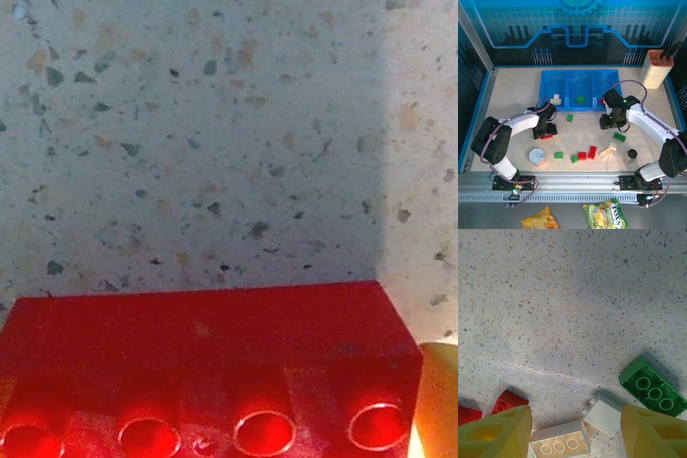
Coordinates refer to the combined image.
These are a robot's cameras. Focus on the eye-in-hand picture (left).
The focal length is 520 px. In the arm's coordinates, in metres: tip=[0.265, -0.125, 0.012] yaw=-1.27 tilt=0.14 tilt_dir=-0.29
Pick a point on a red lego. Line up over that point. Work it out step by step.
Red lego: pixel (200, 360)
Going straight down, the gripper lands at: (214, 370)
Gap right in the image ≈ -0.004 m
Gap up in the image ≈ 0.015 m
Image right, in the arm's axes = (cos(yaw), sin(yaw)) = (cos(-1.27), sin(-1.27)) = (0.296, -0.955)
Image up, in the arm's axes = (-sin(yaw), cos(yaw)) = (0.955, 0.296)
Move = gap right × image right + gap up × image up = -0.004 × (0.296, -0.955) + 0.015 × (0.955, 0.296) = (0.013, 0.008) m
New position = tip + move = (0.265, -0.125) + (0.013, 0.008) = (0.278, -0.117) m
Distance to move = √(0.013² + 0.008²) = 0.015 m
Lined up before moving (within 0.02 m)? 0.015 < 0.02, so yes
